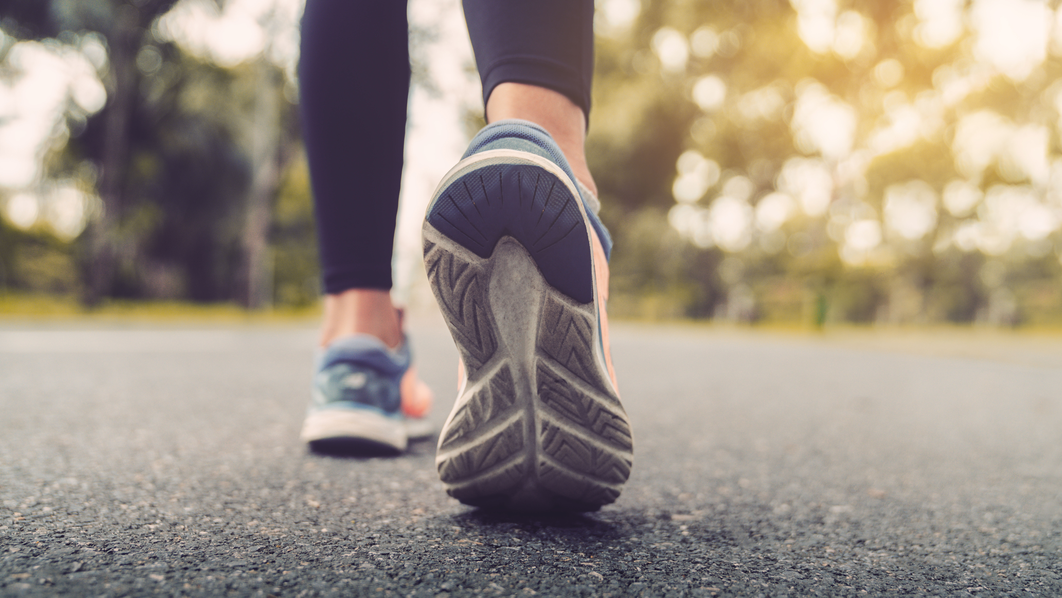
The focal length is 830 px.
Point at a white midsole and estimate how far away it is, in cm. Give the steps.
Position in the image: (355, 427)
Edges: (304, 423), (405, 431)
Apparent size = sqrt((405 - 304)^2 + (431 - 423)^2) = 101 px
Real size: about 8.5 cm
Distance = focal length * real size / apparent size = 830 * 8.5 / 101 = 69.9 cm
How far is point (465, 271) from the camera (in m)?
0.48
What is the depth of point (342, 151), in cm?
70.1
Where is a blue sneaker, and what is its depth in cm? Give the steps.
Position in the image: (526, 330)
Edges: (500, 123), (545, 509)
Apparent size = sqrt((545 - 500)^2 + (509 - 123)^2) = 389 px
Real size: about 22.6 cm
Distance = focal length * real size / apparent size = 830 * 22.6 / 389 = 48.2 cm
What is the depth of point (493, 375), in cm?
48.9
